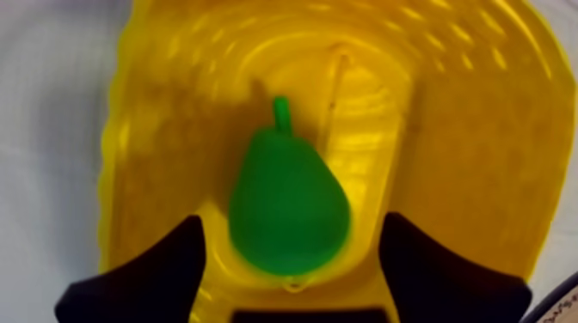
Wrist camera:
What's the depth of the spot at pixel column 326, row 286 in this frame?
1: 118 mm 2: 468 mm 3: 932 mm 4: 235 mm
4
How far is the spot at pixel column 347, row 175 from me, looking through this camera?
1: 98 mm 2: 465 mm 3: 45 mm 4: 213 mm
4
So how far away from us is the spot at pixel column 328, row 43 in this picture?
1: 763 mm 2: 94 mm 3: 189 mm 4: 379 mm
3
